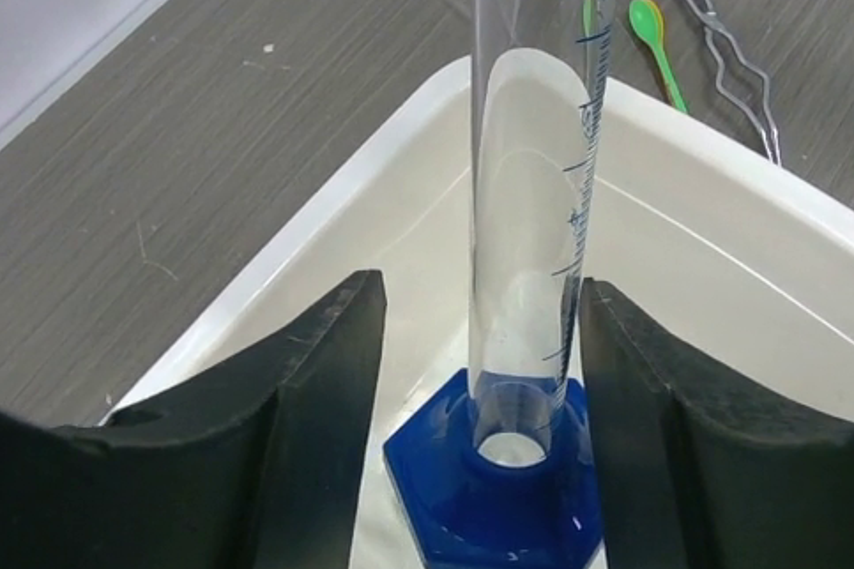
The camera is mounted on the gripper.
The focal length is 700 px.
Query: If x were measured rightward from the left edge, which of the green spoon at (648, 20) and the image centre would have the higher x, the centre or the object?
Result: The object
Query: Bucketing x into two bins where bin 0 is the right half, which does the green spoon at (648, 20) fall in, column 1 or column 0?
Result: Column 0
